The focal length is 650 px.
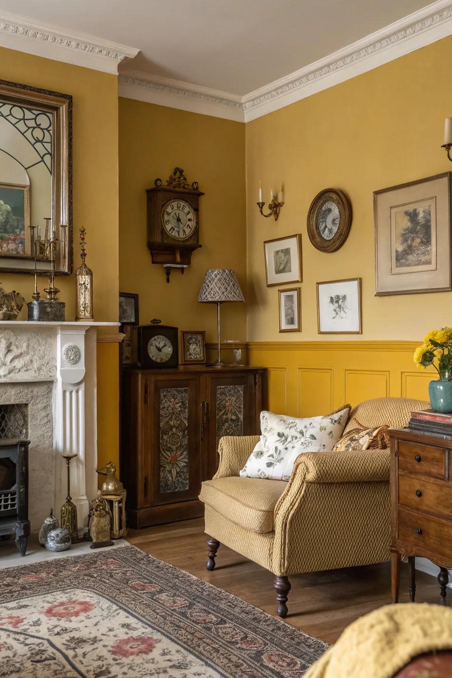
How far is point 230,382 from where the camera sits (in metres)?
4.80

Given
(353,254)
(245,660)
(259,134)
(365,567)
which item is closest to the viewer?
(245,660)

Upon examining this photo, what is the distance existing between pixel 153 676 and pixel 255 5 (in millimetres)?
3472

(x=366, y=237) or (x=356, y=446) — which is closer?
(x=356, y=446)

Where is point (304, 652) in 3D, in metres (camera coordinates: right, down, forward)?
(0.31, 1.24, 2.59)

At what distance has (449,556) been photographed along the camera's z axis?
2.63 m

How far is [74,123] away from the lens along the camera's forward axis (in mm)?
4219

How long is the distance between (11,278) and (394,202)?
2411mm

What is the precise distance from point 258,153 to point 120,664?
3.96 metres

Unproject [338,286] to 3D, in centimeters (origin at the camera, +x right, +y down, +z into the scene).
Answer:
(77, -36, 449)

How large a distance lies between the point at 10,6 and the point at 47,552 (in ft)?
10.4

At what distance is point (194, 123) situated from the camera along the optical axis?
16.9 feet

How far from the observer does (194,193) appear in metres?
5.07

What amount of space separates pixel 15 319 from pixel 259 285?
2076mm

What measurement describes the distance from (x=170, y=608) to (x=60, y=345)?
5.79 ft

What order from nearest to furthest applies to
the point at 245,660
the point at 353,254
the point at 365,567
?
the point at 245,660
the point at 365,567
the point at 353,254

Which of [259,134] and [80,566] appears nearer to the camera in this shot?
[80,566]

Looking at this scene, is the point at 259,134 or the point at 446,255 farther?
the point at 259,134

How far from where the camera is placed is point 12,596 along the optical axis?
3.14 meters

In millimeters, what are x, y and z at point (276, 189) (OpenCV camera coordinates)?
(390, -1165, 5076)

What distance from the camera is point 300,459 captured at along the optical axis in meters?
3.01

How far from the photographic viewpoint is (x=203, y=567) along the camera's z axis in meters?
3.60

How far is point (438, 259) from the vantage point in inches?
148
